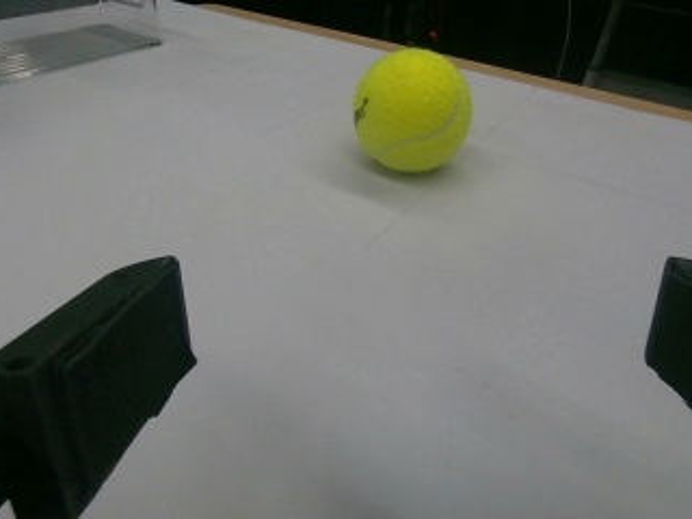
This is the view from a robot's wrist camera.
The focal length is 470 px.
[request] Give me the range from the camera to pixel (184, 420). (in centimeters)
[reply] About 15.0cm
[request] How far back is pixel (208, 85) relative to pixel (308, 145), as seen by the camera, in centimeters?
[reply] About 7.6cm
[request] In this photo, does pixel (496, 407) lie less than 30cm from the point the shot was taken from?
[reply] Yep
